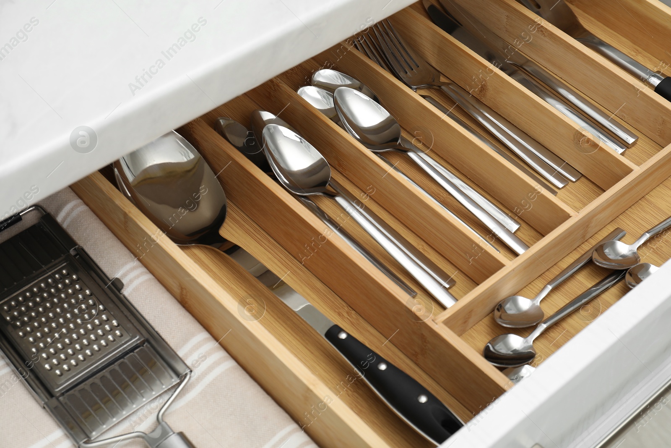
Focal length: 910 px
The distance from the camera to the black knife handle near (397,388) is 51.5 centimeters.
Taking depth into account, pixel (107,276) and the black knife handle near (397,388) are 18.8 centimeters apart.
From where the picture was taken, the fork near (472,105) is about 65.1 centimeters away.
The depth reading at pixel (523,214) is 60.6 centimeters.
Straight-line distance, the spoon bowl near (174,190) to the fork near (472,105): 22.2 centimeters.
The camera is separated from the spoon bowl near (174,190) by 58.1 centimeters.
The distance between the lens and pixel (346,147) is 60.8 centimeters.
